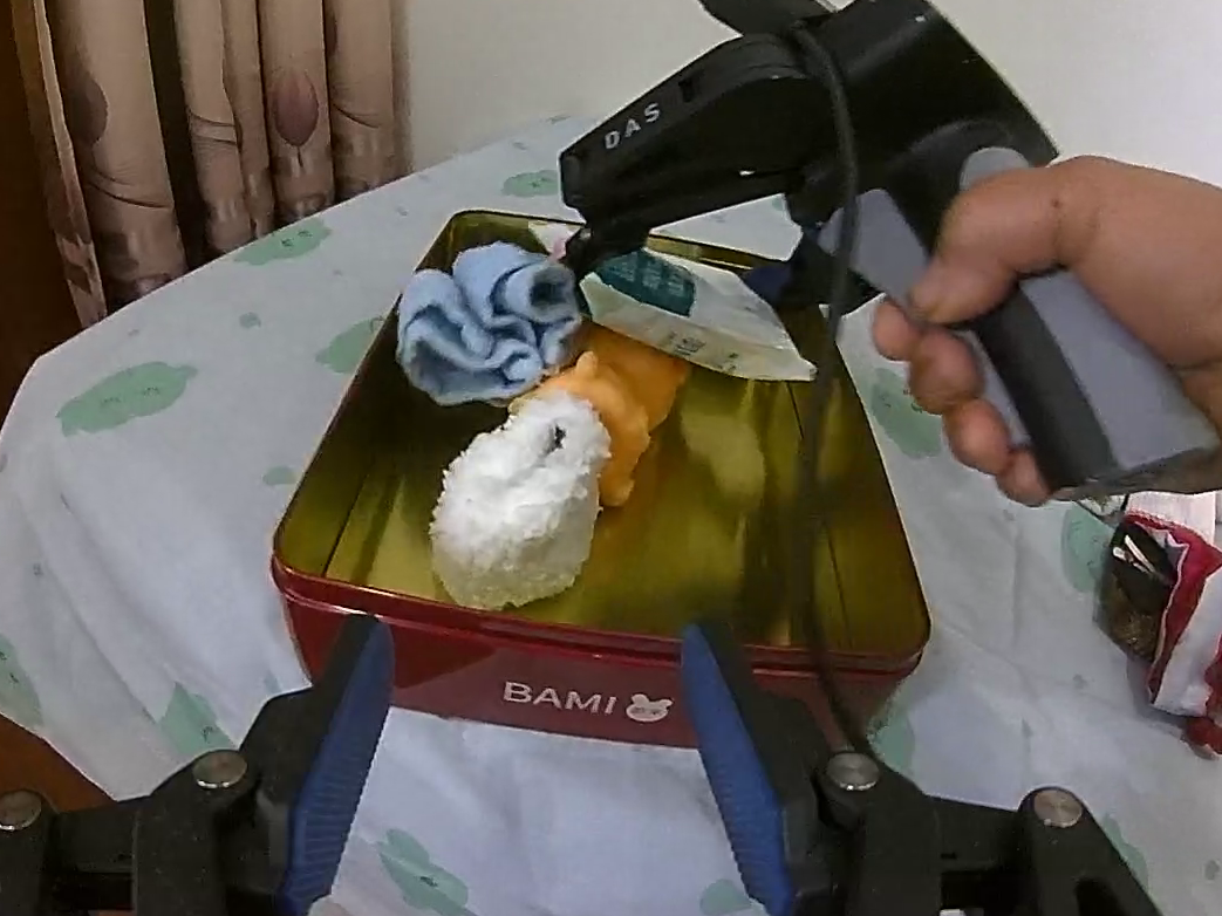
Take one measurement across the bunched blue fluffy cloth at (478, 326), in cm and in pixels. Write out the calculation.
True size ~ 6.6 cm
Endpoints: (397, 354), (578, 294)
Size in pixels = sqrt((578 - 397)**2 + (354 - 294)**2) = 191 px
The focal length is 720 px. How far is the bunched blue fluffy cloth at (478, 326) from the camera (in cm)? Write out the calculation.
Distance from the camera = focal length * true size / size in pixels = 720 * 6.6 / 191 = 24.9 cm
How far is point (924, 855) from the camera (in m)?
0.058
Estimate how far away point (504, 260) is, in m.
0.250
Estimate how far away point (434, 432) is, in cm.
28.4
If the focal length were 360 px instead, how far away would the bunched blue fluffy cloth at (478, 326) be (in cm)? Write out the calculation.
Distance from the camera = focal length * true size / size in pixels = 360 * 6.6 / 191 = 12.4 cm
